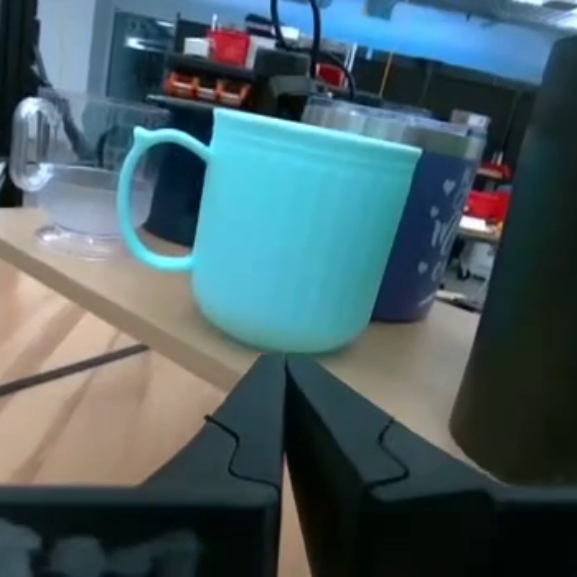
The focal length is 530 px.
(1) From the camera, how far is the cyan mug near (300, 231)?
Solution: 19.5cm.
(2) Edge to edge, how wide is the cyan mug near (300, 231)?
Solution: 11.4cm.
